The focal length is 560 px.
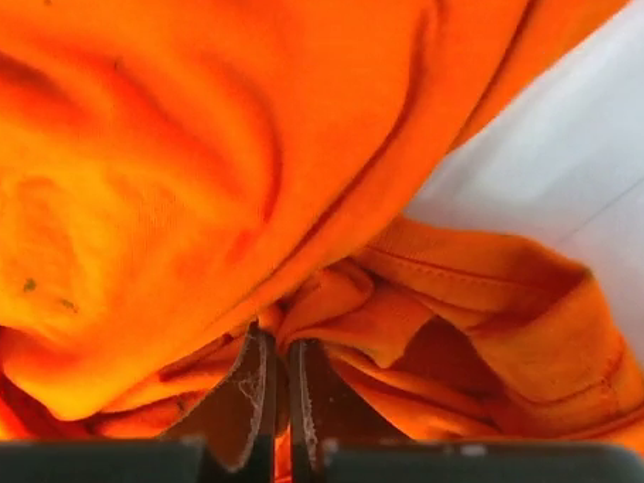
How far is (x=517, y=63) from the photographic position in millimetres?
100

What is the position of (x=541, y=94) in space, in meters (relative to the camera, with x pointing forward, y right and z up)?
(0.110, 0.042, 0.029)

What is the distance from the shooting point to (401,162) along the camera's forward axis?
0.359 feet

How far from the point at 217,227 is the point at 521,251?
66 mm

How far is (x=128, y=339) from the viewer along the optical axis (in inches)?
5.20

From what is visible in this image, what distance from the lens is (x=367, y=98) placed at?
10.3cm

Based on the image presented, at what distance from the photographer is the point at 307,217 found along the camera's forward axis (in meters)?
0.113

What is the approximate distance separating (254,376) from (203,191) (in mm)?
39

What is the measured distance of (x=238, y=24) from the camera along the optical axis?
0.099 meters

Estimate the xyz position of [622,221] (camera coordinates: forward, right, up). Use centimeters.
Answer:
(12.0, 6.3, 0.4)

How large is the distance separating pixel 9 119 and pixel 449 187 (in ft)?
0.301

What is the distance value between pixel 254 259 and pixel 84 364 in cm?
5.8

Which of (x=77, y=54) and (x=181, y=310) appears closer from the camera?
(x=77, y=54)

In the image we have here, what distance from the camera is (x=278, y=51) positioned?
10.1cm

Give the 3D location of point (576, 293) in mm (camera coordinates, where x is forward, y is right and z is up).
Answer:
(113, 51, -11)

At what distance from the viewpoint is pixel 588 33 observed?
0.318ft

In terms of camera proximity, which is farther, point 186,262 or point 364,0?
point 186,262

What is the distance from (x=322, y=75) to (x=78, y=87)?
0.046 metres

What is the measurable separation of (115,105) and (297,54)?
3.6cm

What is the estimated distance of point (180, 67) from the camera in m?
0.102
